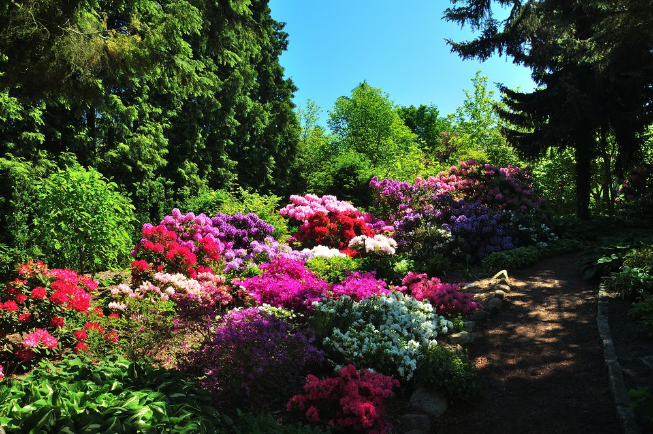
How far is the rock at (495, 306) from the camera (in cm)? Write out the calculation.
Edge pixels: (484, 310), (503, 300)
Physical size: about 31.1 cm
Size in the image = sqrt((503 - 484)^2 + (310 - 300)^2) = 21 px
Focal length: about 430 px
Depth = focal length * physical size / size in the image = 430 * 31.1 / 21 = 636.8 cm
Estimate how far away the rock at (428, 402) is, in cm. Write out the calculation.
Edge pixels: (410, 396), (446, 409)
Physical size: about 34.7 cm
Size in the image = sqrt((446 - 410)^2 + (409 - 396)^2) = 38 px
Depth = focal length * physical size / size in the image = 430 * 34.7 / 38 = 392.7 cm
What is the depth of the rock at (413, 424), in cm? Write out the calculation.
Edge pixels: (399, 422), (431, 422)
Physical size: about 26.5 cm
Size in the image = 431 - 399 = 32 px
Depth = focal length * physical size / size in the image = 430 * 26.5 / 32 = 356.1 cm
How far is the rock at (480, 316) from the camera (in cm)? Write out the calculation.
Edge pixels: (468, 319), (490, 314)
Physical size: about 31.2 cm
Size in the image = sqrt((490 - 468)^2 + (319 - 314)^2) = 23 px
Depth = focal length * physical size / size in the image = 430 * 31.2 / 23 = 583.3 cm
